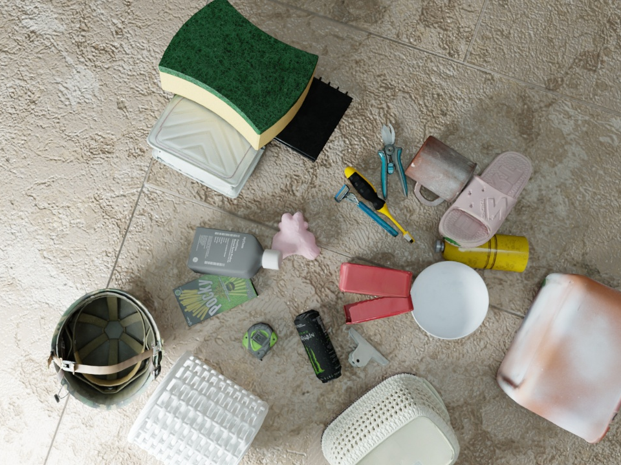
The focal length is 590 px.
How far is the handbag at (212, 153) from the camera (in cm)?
114.7
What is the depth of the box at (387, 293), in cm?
109.5
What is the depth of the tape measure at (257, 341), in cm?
116.1
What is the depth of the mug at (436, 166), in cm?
113.3
